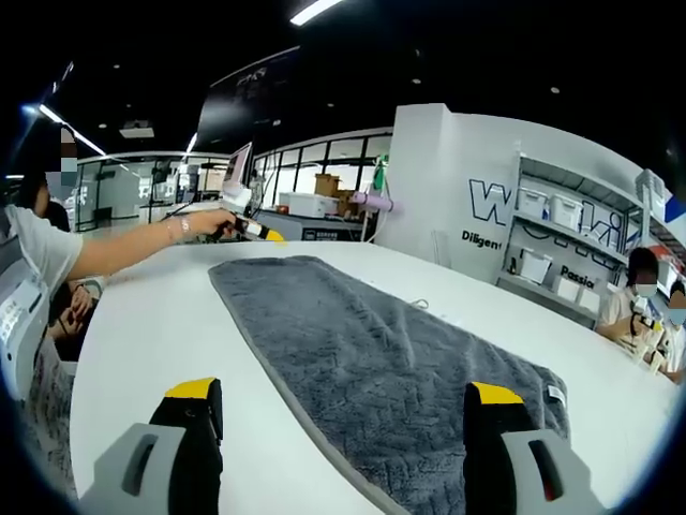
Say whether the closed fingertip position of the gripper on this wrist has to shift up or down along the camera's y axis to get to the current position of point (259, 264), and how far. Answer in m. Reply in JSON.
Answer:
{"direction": "up", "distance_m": 0.086}

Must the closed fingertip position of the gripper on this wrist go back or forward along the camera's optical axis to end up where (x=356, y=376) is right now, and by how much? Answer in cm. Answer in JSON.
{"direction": "forward", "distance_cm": 10.4}

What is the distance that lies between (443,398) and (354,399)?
3.90 inches

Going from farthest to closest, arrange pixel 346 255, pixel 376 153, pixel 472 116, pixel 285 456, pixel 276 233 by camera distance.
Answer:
pixel 376 153
pixel 472 116
pixel 346 255
pixel 276 233
pixel 285 456

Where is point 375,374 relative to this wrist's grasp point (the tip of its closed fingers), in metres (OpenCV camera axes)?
(0.024, 0.056, 0.109)

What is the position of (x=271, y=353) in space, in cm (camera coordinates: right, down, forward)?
(-8.7, 9.1, 24.7)

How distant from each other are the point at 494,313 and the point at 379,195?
244.4cm

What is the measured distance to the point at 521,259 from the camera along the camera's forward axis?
183.7 centimetres

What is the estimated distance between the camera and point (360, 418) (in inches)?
6.89

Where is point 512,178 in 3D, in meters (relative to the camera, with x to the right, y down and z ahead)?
(2.106, -1.227, 2.047)

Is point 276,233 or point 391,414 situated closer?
point 391,414

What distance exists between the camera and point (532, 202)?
5.041 ft

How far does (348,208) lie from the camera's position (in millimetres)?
3102

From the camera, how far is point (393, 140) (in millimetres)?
2823

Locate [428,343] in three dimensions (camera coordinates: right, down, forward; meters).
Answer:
(0.128, 0.103, 0.319)

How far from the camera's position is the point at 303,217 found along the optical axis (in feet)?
7.818

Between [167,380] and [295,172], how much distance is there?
581.7cm

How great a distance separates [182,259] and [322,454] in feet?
1.950

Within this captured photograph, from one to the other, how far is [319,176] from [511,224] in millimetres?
2559

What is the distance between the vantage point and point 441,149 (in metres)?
2.441

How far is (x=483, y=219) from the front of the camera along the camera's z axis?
94.34 inches

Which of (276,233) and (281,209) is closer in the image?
(276,233)

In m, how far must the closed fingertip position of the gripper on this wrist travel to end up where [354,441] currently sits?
0.084

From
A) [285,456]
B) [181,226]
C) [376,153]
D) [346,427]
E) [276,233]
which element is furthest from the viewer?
[376,153]

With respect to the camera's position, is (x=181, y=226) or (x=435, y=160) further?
(x=435, y=160)

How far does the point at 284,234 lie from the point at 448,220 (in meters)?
2.089

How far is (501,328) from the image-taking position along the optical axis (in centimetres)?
42.0
